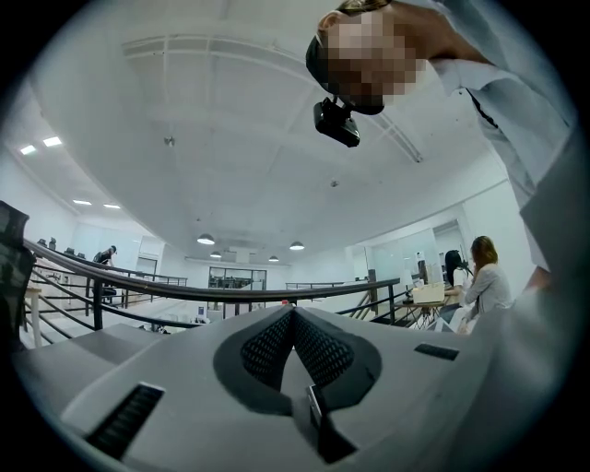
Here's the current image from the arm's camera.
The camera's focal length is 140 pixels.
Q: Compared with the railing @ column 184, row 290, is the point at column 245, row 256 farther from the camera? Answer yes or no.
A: yes
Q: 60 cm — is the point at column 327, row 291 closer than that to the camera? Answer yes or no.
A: no
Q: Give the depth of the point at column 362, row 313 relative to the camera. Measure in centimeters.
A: 300.4 cm
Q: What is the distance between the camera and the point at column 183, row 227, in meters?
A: 4.565 m
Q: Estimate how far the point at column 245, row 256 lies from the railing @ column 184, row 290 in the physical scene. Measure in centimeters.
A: 596.4 cm
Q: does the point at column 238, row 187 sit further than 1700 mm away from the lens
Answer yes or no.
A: yes
